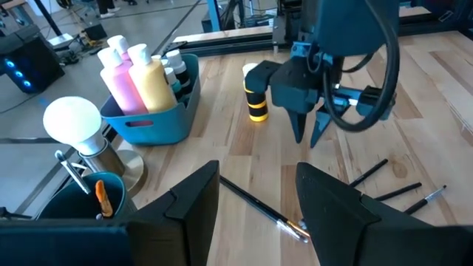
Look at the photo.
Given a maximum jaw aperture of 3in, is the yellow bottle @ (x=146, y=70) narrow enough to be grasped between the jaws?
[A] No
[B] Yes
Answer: B
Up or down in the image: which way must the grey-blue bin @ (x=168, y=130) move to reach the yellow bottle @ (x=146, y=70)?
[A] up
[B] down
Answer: A
